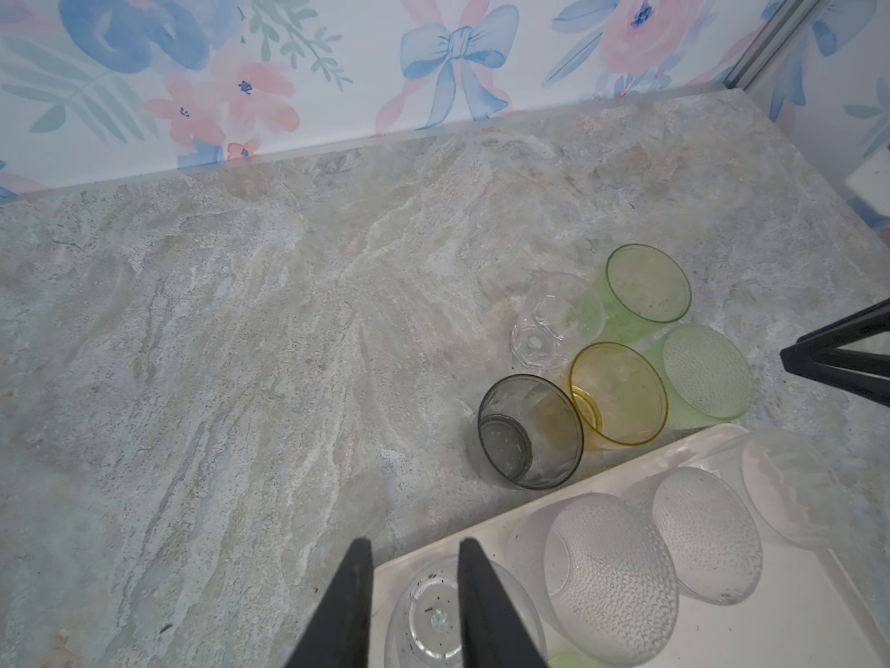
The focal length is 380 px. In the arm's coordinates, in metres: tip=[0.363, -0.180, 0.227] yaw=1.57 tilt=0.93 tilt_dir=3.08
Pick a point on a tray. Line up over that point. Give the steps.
Tray: at (803, 622)
Going straight down, the gripper lands at: (392, 549)
Offset right in the picture ≈ 0.325 m
Offset up in the picture ≈ -0.052 m
Picture right, in the arm's axes = (cos(yaw), sin(yaw)) = (cos(1.57), sin(1.57)) = (0.001, 1.000)
Picture up, in the arm's axes = (-sin(yaw), cos(yaw)) = (-1.000, 0.001)
Move = offset right × picture right + offset up × picture up = 0.325 × (0.001, 1.000) + (-0.052) × (-1.000, 0.001) = (0.052, 0.325) m
Target = tip + move = (0.363, -0.180) + (0.052, 0.325) = (0.415, 0.145) m
Length of the move = √(0.052² + 0.325²) = 0.329 m
Already lined up (within 0.02 m)? 0.329 ≥ 0.02, so no
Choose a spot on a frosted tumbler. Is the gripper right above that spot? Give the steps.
Frosted tumbler: at (588, 558)
Going straight down, the gripper lands at: (392, 549)
Offset right in the picture ≈ 0.105 m
Offset up in the picture ≈ -0.005 m
Picture right, in the arm's axes = (cos(yaw), sin(yaw)) = (cos(1.57), sin(1.57)) = (0.001, 1.000)
Picture up, in the arm's axes = (-sin(yaw), cos(yaw)) = (-1.000, 0.001)
Move = offset right × picture right + offset up × picture up = 0.105 × (0.001, 1.000) + (-0.005) × (-1.000, 0.001) = (0.005, 0.105) m
Target = tip + move = (0.363, -0.180) + (0.005, 0.105) = (0.368, -0.075) m
Length of the move = √(0.005² + 0.105²) = 0.105 m
Lined up (within 0.02 m)? 0.105 ≥ 0.02, so no
